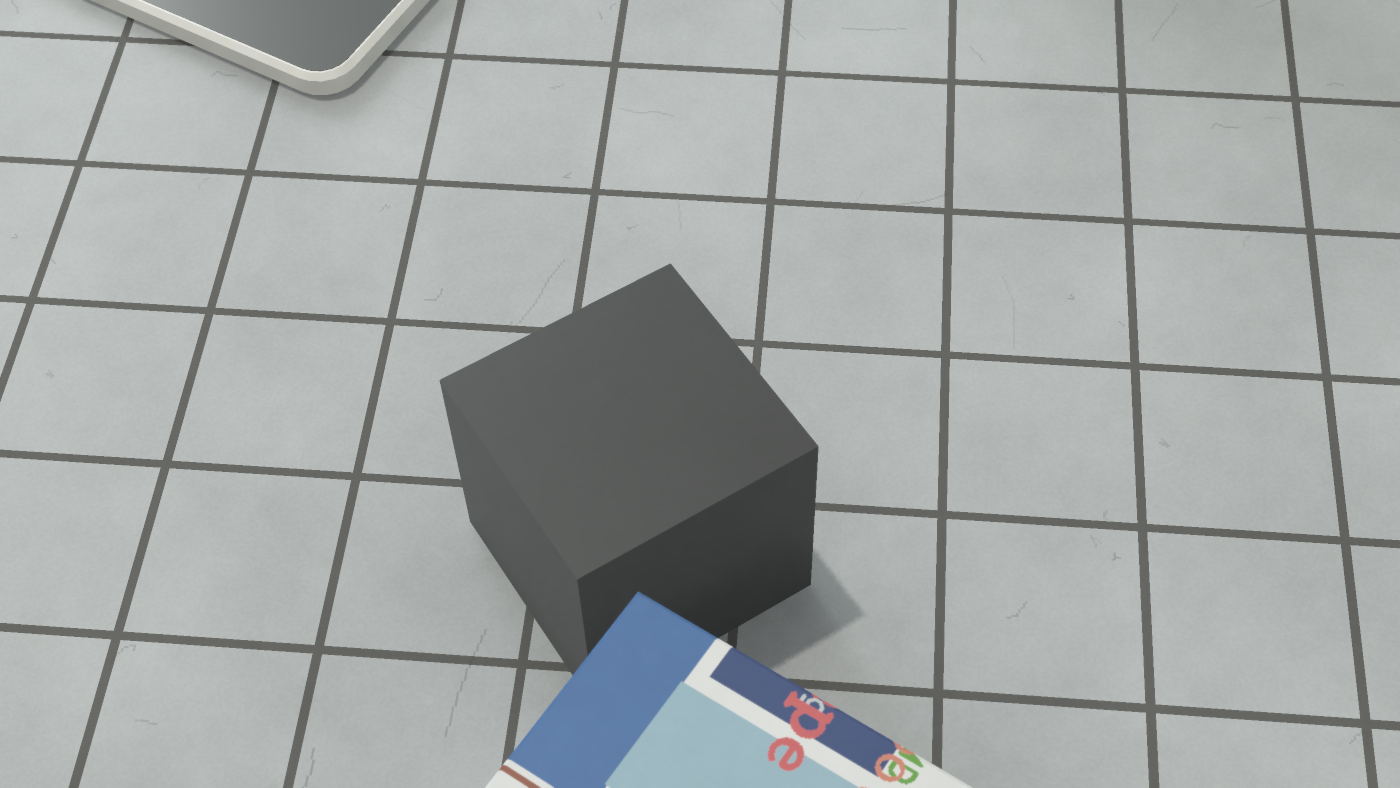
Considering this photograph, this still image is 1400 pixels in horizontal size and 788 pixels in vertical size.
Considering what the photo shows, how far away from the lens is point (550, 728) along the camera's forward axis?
0.329 m

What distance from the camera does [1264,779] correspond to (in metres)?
0.395

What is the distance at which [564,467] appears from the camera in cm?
37.7

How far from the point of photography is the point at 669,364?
0.390 metres

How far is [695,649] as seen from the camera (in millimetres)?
337

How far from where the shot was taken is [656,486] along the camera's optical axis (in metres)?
0.374

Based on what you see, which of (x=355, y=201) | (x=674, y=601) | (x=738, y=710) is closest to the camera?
(x=738, y=710)

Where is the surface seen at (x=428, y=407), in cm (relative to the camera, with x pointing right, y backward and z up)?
(-6.1, -45.0, -0.3)

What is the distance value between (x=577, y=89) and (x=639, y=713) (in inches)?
8.64

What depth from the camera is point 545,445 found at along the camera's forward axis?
380mm

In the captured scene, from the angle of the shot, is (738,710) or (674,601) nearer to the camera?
(738,710)

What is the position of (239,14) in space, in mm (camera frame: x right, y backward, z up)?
(-118, -512, 97)

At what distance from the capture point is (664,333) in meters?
0.395

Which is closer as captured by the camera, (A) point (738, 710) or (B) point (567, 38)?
(A) point (738, 710)

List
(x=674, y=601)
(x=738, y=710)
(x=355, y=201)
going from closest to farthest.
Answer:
(x=738, y=710), (x=674, y=601), (x=355, y=201)

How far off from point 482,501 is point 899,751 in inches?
4.69

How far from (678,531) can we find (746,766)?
2.35 inches

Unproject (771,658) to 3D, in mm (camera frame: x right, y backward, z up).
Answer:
(15, -413, -55)

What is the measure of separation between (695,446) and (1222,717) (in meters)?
0.122

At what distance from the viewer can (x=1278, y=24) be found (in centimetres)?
51.5

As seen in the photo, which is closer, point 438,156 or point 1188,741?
point 1188,741

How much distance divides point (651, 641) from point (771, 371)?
12.8cm

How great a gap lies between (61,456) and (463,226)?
107 mm
